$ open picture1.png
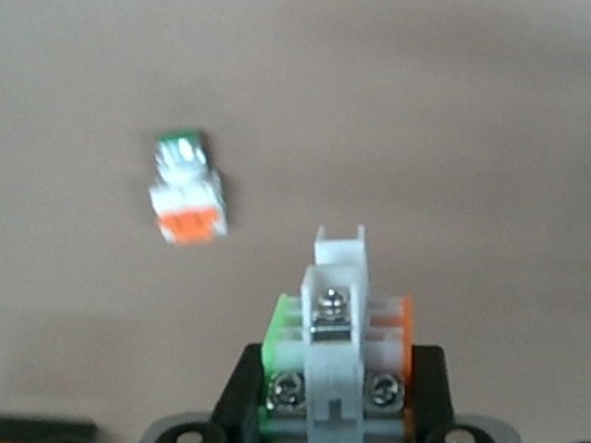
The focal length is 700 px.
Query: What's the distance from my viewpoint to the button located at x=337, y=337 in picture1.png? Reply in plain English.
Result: 14cm from the camera.
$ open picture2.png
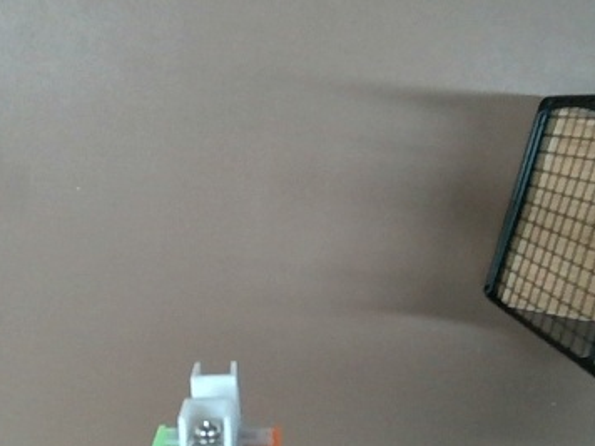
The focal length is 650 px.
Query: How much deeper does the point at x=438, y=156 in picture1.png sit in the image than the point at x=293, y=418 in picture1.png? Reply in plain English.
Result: The point at x=438, y=156 in picture1.png sits 30cm further back.
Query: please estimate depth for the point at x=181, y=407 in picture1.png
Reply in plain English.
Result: The camera is 51cm from the point at x=181, y=407 in picture1.png.
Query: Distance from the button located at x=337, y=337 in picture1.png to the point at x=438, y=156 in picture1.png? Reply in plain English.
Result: About 32cm.
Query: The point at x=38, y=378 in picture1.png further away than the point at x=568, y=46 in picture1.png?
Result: Yep
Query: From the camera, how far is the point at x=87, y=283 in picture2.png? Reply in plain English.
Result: Depth: 49cm.
